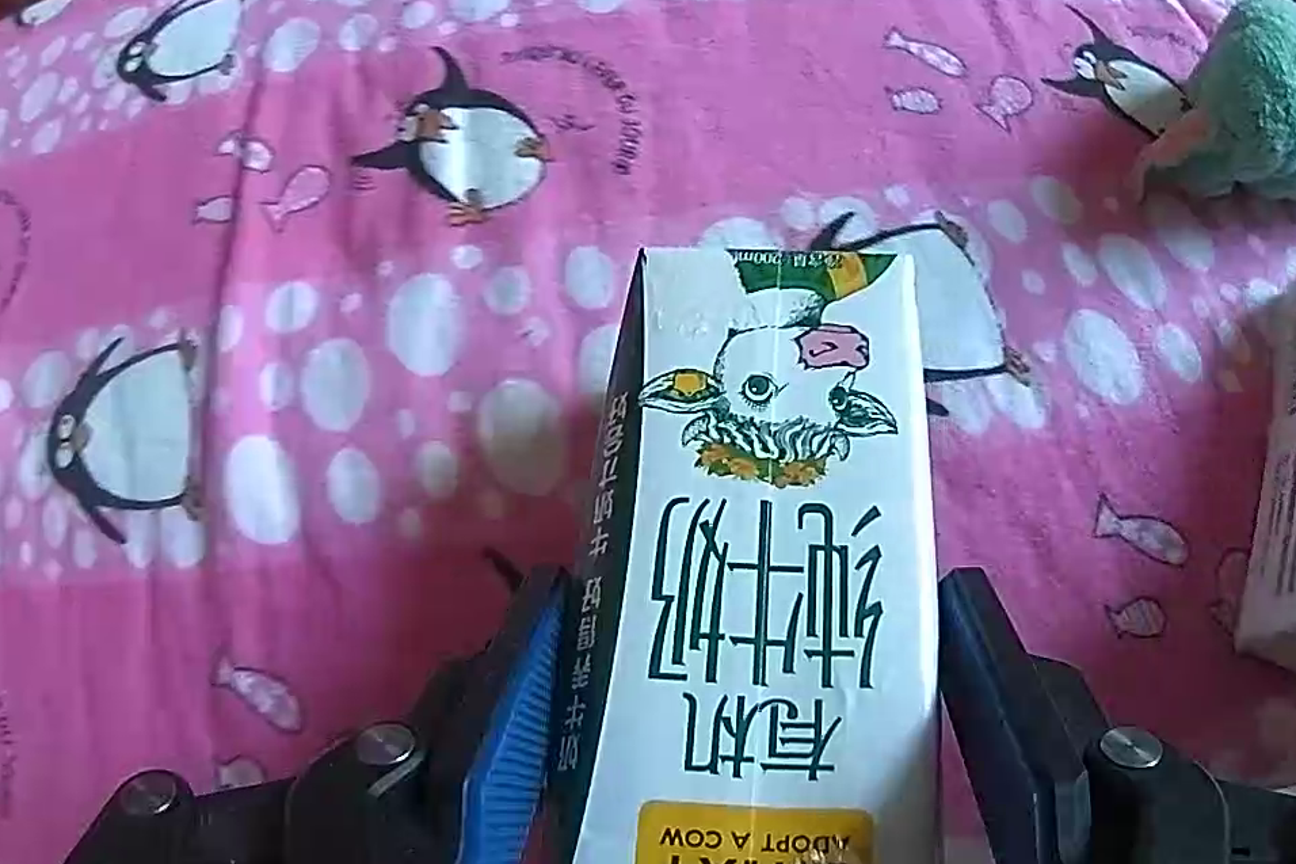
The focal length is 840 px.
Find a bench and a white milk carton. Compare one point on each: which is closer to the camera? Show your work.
Bench: at (91, 209), depth ≈ 18.3 cm
White milk carton: at (755, 657), depth ≈ 9.7 cm
Comparison: 9.7 < 18.3
Closer: white milk carton
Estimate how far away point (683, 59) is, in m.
0.212
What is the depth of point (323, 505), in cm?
15.9
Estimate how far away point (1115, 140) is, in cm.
21.4
